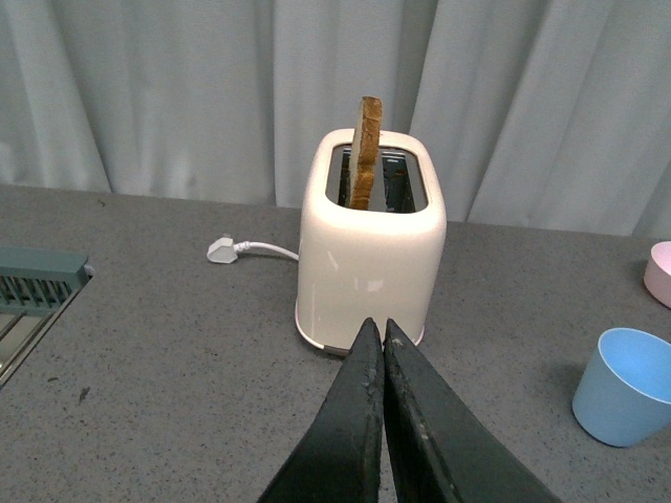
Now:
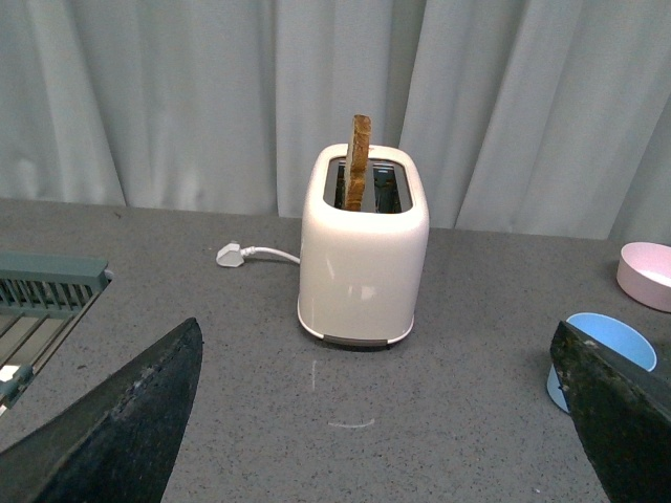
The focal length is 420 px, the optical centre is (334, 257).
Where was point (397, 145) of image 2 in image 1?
[408, 133]
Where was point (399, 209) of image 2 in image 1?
[412, 205]
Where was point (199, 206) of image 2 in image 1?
[190, 194]
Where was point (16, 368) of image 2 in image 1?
out of view
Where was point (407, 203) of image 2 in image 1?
[421, 200]
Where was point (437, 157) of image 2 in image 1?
[451, 145]
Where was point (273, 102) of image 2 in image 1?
[270, 80]
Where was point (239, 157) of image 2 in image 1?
[233, 142]
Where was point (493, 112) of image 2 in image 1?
[515, 95]
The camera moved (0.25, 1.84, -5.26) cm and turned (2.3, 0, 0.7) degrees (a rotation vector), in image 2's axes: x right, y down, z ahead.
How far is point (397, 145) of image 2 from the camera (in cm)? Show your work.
Same point in image 1: (408, 133)
Lens distortion: small
With the camera's turn undone = (408, 133) rotated by (-2.3, 0, -0.7) degrees = (406, 150)
Disparity in x = 406 − 397 = 9 px, too small to triangulate
Depth ≈ 66.1 cm
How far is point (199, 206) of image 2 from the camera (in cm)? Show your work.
Same point in image 1: (190, 194)
Lens distortion: small
With the camera's turn undone = (190, 194) rotated by (-2.3, 0, -0.7) degrees = (190, 213)
Disparity in x = 190 − 199 = -9 px, too small to triangulate
Depth ≈ 74.5 cm
